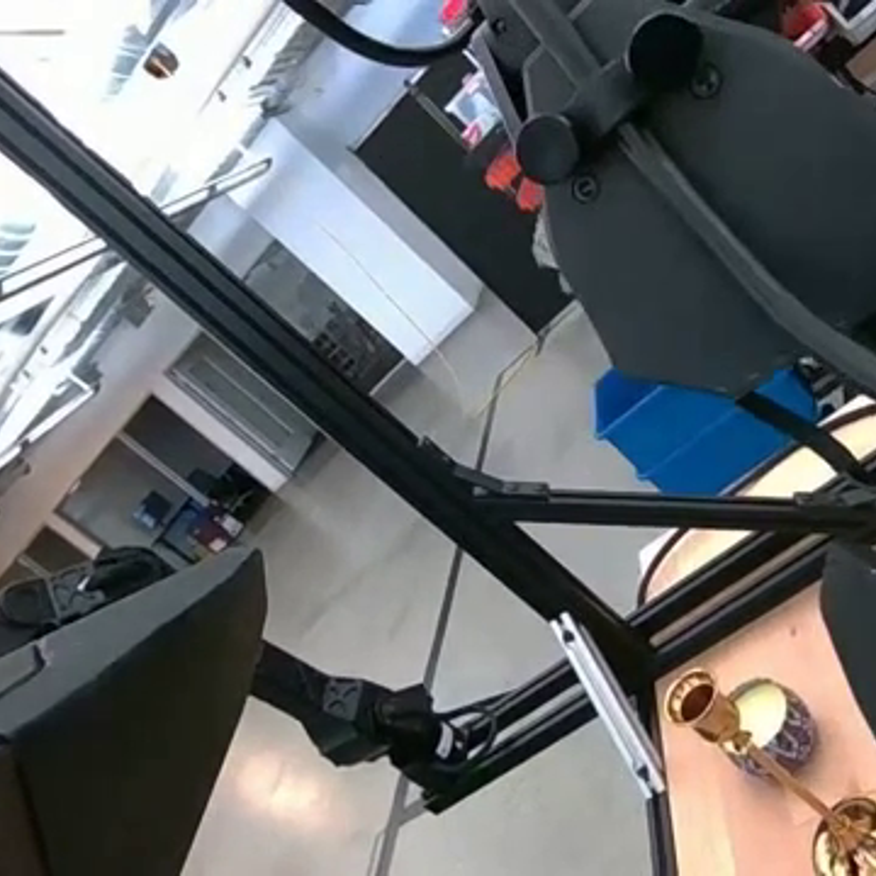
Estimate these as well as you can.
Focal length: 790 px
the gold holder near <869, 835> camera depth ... 43.3 centimeters
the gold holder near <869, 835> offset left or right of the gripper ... 21.4 centimeters right
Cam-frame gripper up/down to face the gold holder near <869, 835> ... down
